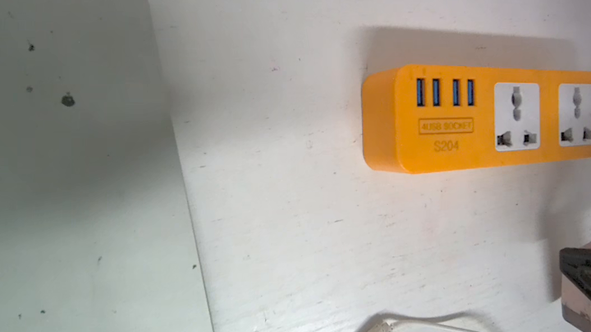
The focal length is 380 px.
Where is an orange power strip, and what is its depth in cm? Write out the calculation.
Pixel: (444, 117)
Edges: (486, 68), (486, 166)
Span in pixels = 166 − 68 = 98 px
Real span ≈ 4.8 cm
Depth = focal length × real span ÷ span in pixels = 380 × 4.8 ÷ 98 = 18.6 cm
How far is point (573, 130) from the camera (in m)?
0.219
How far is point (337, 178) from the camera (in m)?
0.197
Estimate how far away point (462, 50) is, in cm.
22.6
